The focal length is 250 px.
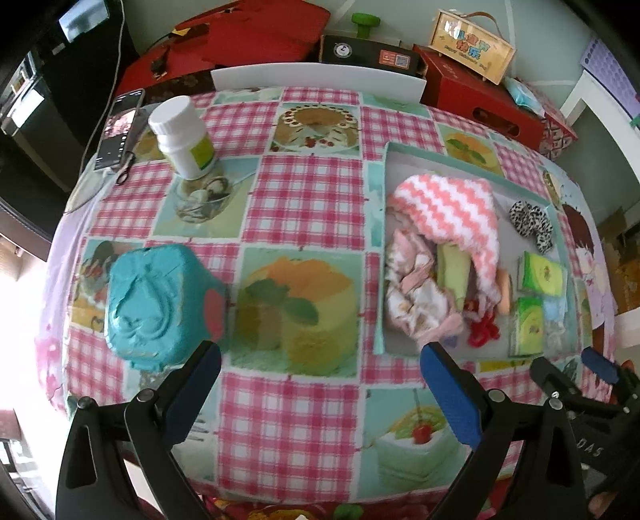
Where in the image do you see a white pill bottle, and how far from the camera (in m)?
(183, 137), 0.197 m

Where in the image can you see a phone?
(118, 130)

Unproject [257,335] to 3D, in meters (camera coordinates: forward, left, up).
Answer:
(0.208, 0.055, -0.054)

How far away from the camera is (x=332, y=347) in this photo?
0.206m

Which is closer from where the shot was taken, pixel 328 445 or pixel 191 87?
pixel 328 445

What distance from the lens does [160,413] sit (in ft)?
0.186

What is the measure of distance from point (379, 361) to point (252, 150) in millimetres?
282

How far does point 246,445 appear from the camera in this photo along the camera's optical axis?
6.79 inches

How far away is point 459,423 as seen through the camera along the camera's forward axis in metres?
0.065

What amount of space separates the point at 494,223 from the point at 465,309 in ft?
0.277

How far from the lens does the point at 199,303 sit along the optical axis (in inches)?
5.69

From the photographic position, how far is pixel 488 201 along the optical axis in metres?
0.159

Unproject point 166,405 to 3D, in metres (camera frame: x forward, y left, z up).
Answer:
(0.060, 0.049, -0.042)

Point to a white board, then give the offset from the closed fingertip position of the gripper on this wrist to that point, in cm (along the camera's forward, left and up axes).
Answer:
(315, 82), offset (21.3, 0.6, 38.2)

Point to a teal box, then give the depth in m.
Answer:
(155, 304), 0.126 m

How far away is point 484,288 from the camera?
0.591ft

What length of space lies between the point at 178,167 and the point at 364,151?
0.228 metres

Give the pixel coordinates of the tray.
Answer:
[415, 165]

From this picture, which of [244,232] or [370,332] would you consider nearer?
[370,332]

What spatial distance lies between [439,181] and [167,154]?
27.9cm

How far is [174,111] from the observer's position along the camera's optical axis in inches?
6.75

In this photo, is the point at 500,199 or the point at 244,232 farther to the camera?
the point at 500,199
